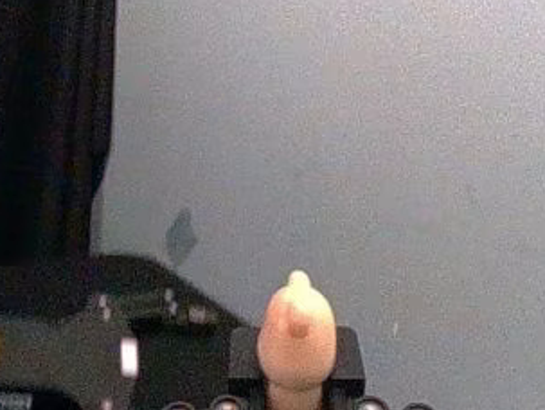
Can you tell me which is farther away, point (225, 9) or point (364, 130)? Return JSON.
Answer:
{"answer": "point (225, 9)"}
What's the camera depth reading for point (267, 45), in inches? Return JSON.
Answer:
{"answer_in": 28}
Work out how far point (123, 72) is from the camera's viewpoint. I need it in inches. Return JSON.
Answer:
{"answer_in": 37}
Measure how far point (283, 60) and point (364, 130) are from each other. I need it in inches. Return JSON.
Answer:
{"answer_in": 5}
which is nearer, point (339, 238) or point (497, 338)
Return JSON.
Answer:
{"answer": "point (497, 338)"}
